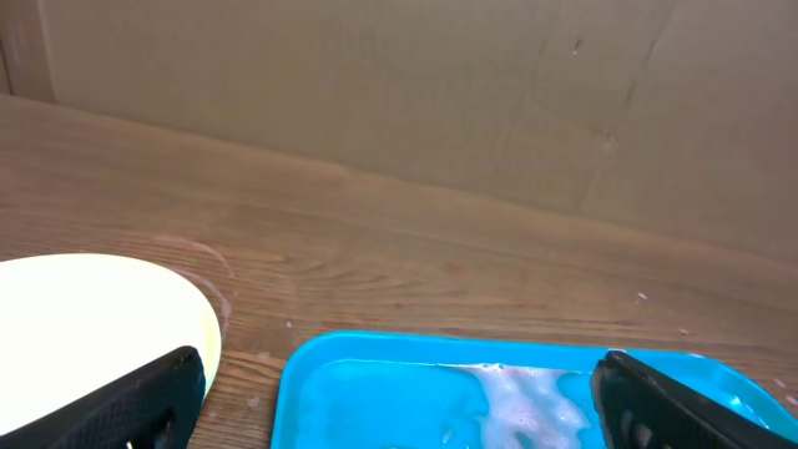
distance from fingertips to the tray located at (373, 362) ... 22.0 cm
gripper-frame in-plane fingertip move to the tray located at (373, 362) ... left 2.0 cm; down 15.3 cm
